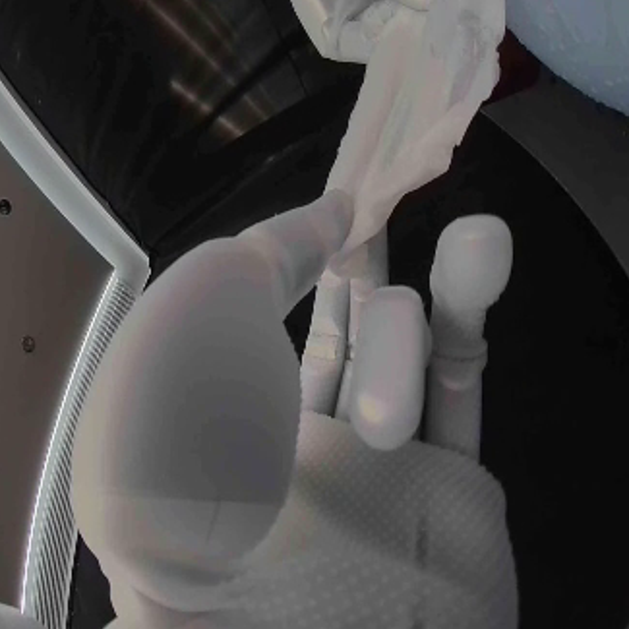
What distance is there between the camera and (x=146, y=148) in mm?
959

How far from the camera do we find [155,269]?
1.372 metres

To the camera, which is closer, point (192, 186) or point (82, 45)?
point (82, 45)

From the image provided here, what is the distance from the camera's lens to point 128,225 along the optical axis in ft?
4.119

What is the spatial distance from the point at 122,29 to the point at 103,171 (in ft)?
2.018

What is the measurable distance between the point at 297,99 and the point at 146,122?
677 mm

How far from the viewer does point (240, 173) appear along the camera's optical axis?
1.140 meters

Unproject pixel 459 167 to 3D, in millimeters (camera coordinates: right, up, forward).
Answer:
(428, 326, 658)

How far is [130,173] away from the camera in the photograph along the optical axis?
103.2 cm

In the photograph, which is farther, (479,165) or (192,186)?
(192,186)

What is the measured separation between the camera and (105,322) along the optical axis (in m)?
1.114

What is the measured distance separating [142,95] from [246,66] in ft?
1.528

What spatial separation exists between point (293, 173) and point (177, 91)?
568 millimetres

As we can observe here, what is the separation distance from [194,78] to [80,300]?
100.8 cm

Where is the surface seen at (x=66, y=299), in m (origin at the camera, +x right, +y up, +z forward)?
(-1.166, 0.036, 0.896)

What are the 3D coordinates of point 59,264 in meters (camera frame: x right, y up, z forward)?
(-1.191, 0.169, 0.853)

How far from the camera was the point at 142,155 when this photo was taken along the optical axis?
38.71 inches

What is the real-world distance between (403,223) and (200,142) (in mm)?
908

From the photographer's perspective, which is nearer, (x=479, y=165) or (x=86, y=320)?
(x=479, y=165)

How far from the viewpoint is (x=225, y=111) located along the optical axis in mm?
920

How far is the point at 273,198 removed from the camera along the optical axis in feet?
3.385
